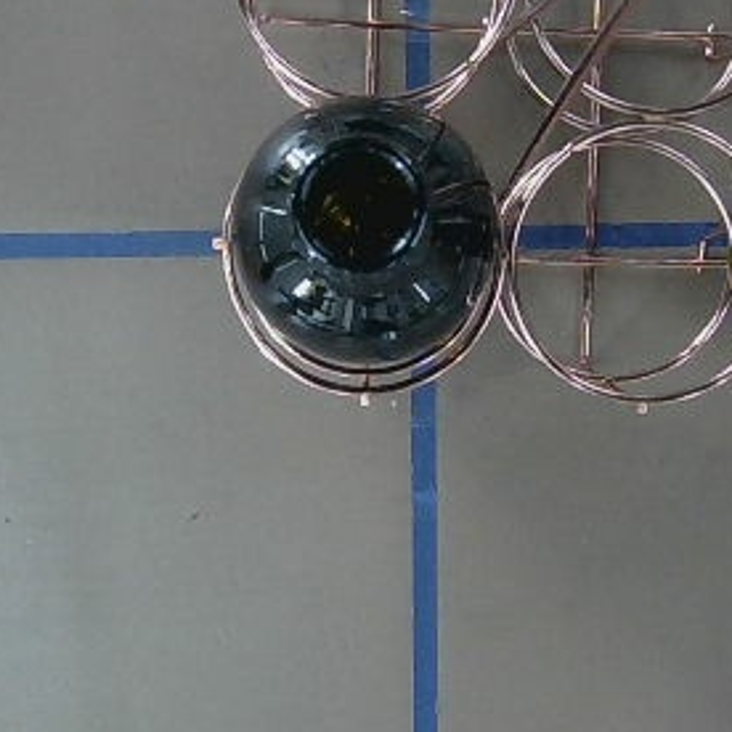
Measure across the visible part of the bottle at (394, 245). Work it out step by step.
Actual size ≈ 7.4 cm
Opposite edges: (224, 245), (499, 245)
Size in pixels = 499 - 224 = 275 px
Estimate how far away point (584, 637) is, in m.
0.501
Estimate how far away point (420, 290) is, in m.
0.316
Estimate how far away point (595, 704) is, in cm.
50.4
